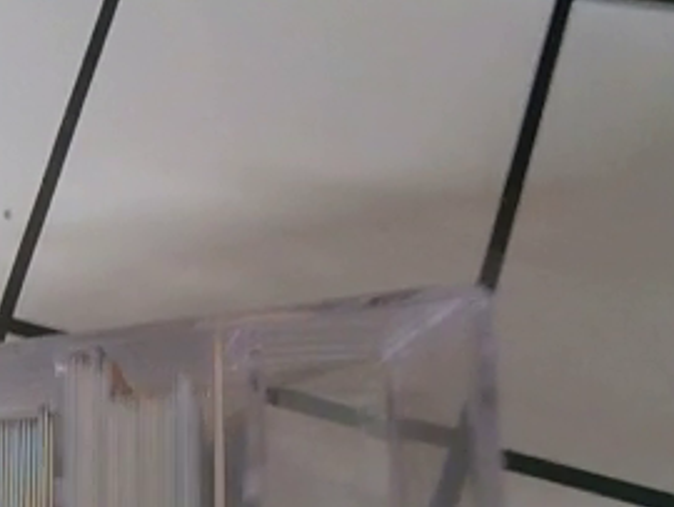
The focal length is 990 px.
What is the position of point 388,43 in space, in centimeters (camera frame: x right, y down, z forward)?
(1.0, -4.4, 22.4)

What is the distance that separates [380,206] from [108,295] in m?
0.061

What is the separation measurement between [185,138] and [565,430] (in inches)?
4.01

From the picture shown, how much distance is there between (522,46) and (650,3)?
0.086ft

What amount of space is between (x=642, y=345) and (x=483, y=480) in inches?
1.58

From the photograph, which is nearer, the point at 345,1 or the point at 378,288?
the point at 378,288

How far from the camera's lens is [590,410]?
19.5cm

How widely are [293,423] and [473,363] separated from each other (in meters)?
0.037

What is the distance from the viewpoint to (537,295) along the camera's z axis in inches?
7.99

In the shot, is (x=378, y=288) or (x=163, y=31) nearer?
(x=378, y=288)

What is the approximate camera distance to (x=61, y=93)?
23.0cm

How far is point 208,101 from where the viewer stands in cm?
22.5

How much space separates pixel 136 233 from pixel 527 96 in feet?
0.287

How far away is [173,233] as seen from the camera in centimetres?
21.6

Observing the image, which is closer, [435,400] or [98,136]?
[435,400]

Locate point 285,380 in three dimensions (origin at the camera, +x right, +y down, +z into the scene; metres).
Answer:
(-0.010, 0.025, 0.195)

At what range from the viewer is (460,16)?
0.735 feet

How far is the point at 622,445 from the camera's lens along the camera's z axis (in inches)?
7.56

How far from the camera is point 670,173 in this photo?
208mm

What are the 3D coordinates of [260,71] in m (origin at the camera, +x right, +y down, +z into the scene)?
(-0.017, -0.040, 0.226)

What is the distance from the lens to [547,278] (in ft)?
0.669
